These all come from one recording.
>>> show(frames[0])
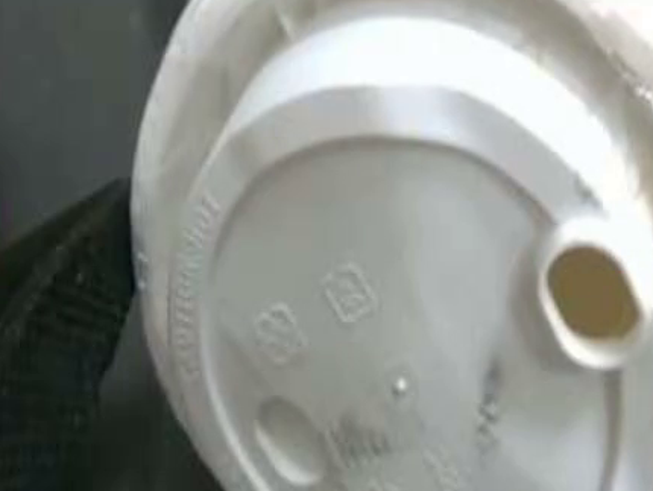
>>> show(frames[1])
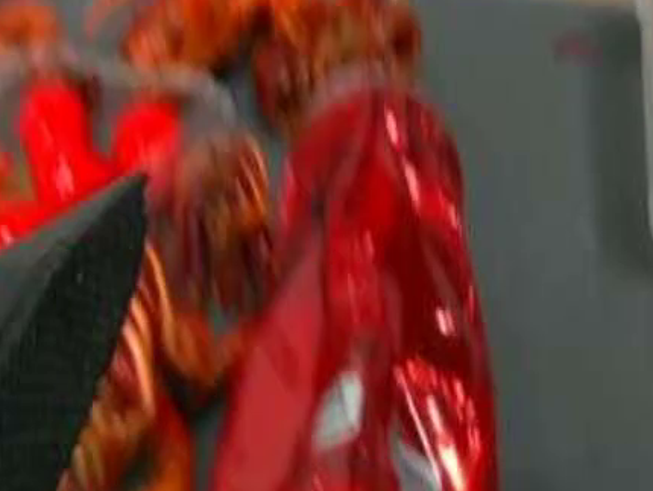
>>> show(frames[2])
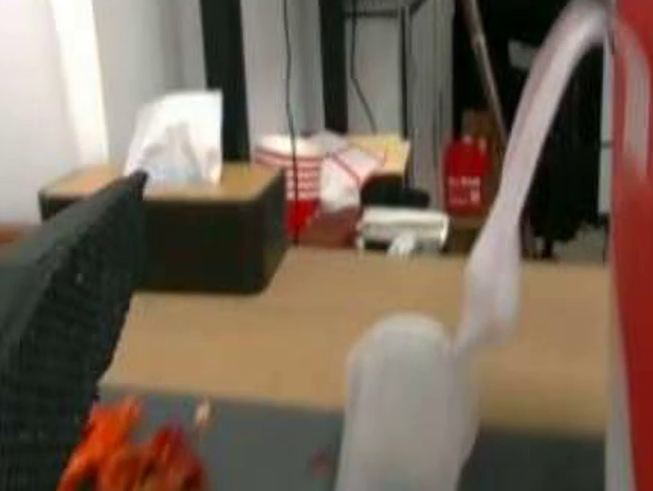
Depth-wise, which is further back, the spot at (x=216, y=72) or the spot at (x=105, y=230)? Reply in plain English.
The spot at (x=216, y=72) lies farther out.
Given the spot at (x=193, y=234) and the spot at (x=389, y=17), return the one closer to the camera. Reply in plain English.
That would be the spot at (x=193, y=234).
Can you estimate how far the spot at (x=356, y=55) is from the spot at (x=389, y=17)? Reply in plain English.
roughly 10.8 centimeters
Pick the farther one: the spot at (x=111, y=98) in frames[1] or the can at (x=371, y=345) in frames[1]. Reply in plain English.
The spot at (x=111, y=98) in frames[1] is the farther one.
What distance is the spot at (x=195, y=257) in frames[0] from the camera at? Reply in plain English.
Around 9.7 centimeters.
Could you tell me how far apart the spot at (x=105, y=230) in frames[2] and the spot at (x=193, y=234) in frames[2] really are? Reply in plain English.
About 62.1 centimeters apart.
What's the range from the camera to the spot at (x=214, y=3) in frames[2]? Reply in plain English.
Estimated at 91.0 centimeters.
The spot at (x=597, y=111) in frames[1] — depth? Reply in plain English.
Maybe 27.9 centimeters.
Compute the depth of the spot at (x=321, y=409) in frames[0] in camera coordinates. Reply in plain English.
About 9.8 centimeters.
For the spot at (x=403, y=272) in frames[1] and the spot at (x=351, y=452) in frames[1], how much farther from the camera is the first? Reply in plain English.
Estimated 3.4 centimeters.
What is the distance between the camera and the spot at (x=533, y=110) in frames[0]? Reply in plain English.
7.7 centimeters.
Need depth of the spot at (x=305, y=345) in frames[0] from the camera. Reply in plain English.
9.5 centimeters or so.
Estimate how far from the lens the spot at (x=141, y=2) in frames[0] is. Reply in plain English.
Depth: 26.0 centimeters.
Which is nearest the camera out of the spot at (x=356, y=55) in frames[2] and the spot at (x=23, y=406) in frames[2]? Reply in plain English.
The spot at (x=23, y=406) in frames[2].
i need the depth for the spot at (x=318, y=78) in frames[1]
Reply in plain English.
Somewhere near 27.0 centimeters.
